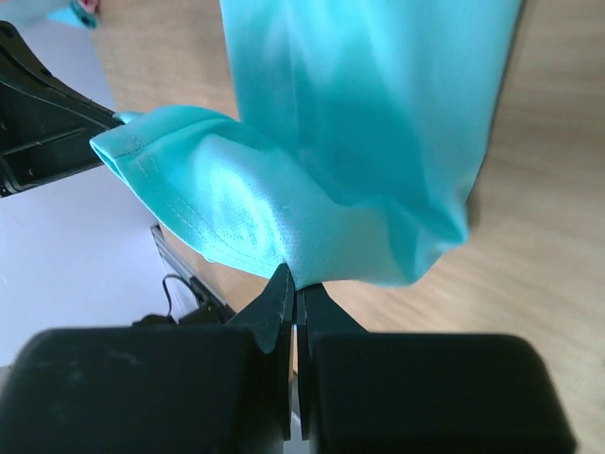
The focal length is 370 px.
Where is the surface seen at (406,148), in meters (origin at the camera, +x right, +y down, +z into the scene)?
(0.051, -0.038, 0.181)

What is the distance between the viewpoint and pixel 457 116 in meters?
0.157

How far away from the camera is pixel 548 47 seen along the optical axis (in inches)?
4.98

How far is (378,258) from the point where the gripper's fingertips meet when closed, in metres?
0.040

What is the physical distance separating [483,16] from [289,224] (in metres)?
0.103

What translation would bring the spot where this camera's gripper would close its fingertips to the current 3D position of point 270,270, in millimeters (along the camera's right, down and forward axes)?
(-11, 0, 3)

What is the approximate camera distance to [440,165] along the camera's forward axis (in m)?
0.170

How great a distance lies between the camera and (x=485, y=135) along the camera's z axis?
15.4 centimetres

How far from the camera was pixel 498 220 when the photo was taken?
0.553ft

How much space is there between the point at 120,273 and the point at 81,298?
9.0cm

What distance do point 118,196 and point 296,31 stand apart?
0.675 metres

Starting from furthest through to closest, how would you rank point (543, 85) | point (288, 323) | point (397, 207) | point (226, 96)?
point (226, 96) → point (397, 207) → point (543, 85) → point (288, 323)

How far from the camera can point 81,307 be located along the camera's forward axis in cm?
79.9

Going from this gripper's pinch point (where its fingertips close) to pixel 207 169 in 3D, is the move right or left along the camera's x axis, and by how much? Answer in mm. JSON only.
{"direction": "left", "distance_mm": 42}

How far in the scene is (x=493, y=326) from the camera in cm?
19.6

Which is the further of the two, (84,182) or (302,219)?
(84,182)

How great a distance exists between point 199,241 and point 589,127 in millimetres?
162

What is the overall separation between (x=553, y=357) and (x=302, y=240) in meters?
0.139

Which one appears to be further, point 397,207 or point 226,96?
point 226,96

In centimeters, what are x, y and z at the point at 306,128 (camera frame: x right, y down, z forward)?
(0.2, -6.2, 23.3)

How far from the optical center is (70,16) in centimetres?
47.2

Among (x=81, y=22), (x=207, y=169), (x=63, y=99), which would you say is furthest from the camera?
(x=81, y=22)

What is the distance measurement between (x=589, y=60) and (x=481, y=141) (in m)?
0.044

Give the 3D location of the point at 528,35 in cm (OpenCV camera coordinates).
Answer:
(7.9, -6.7, 12.9)

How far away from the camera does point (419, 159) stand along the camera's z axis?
178 millimetres

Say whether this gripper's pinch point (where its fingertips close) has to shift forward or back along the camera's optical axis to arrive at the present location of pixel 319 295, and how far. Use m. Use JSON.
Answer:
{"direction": "back", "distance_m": 0.044}

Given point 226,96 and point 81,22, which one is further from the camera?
point 81,22
